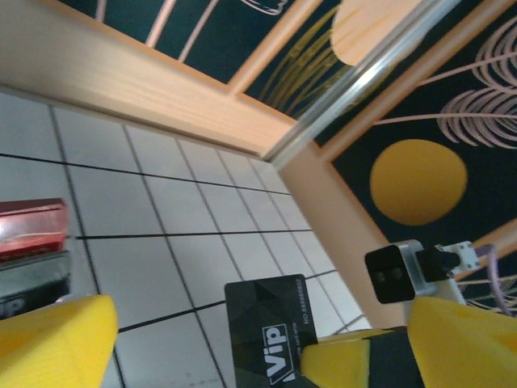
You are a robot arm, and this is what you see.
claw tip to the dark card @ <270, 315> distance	101 mm
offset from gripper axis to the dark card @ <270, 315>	right by 6 mm; down by 74 mm
